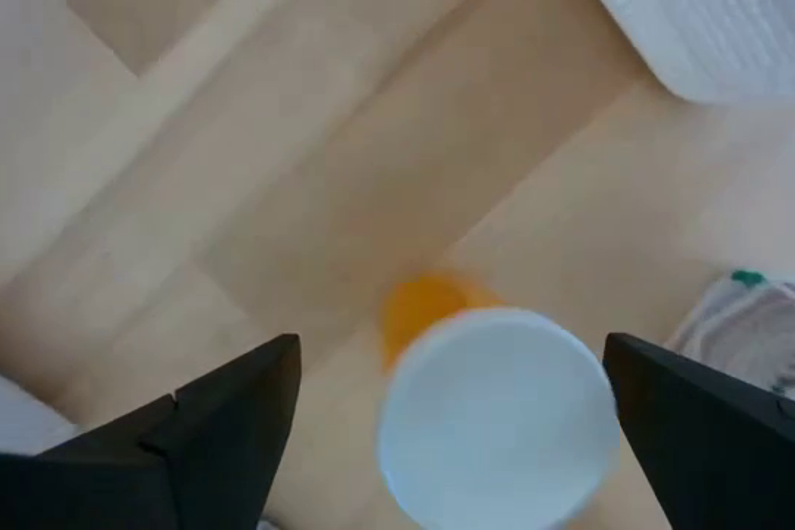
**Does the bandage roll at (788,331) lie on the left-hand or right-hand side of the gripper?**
right

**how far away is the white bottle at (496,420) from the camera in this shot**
79 millimeters

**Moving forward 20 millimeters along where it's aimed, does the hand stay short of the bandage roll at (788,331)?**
yes

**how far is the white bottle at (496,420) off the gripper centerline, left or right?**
6 millimeters to the right

